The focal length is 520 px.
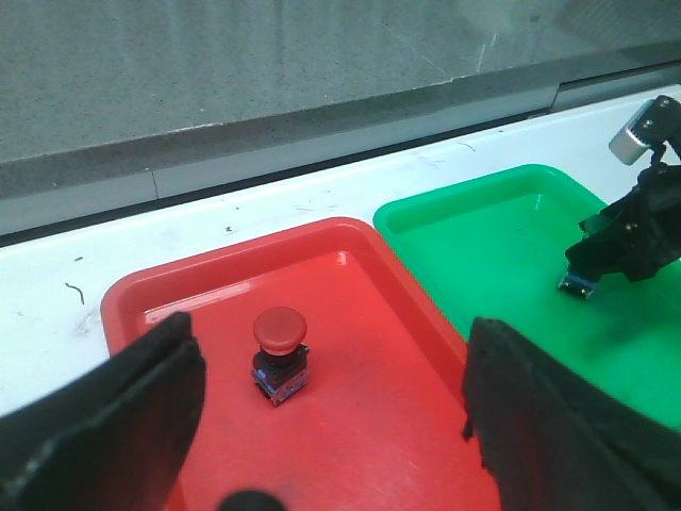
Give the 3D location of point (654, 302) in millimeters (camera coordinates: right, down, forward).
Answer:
(307, 69, 515)

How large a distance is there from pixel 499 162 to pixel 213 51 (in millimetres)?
396

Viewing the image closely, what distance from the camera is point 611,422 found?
2.85 inches

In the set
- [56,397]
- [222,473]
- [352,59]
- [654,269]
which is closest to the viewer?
[56,397]

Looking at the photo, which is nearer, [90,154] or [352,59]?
[90,154]

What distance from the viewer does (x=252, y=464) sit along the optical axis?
37.3 centimetres

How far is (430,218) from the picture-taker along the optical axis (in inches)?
22.91

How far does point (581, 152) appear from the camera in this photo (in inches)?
28.26

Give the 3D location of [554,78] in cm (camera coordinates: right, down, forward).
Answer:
(29.8, -21.4, 73.4)

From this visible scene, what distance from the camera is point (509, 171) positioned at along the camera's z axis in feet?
2.05

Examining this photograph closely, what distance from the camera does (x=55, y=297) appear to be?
0.48m

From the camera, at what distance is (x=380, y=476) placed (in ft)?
1.22

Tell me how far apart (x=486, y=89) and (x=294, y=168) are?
0.27 metres

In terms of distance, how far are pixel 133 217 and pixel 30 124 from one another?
0.13 m

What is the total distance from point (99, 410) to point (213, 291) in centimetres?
42.9

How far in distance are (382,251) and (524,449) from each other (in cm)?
41.6

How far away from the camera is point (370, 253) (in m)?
0.51

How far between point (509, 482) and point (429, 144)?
665 mm

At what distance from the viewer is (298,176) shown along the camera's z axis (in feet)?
2.16

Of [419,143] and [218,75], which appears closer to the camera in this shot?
[218,75]

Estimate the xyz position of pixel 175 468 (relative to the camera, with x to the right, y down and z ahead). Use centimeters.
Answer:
(-3.1, 4.4, 9.7)

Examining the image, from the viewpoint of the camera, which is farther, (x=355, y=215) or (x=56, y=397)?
(x=355, y=215)

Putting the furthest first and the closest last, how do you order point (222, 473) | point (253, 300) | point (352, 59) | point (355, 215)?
point (352, 59) > point (355, 215) > point (253, 300) > point (222, 473)
